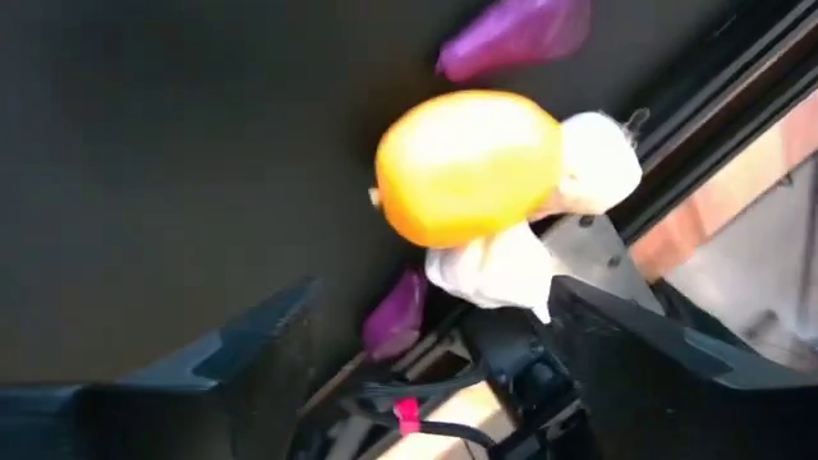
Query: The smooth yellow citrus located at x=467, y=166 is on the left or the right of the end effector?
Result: Right.
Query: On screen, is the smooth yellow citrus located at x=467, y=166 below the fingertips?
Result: No.
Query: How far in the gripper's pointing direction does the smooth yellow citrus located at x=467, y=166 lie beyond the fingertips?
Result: 2 in.
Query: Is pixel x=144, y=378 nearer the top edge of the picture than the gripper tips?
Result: No.
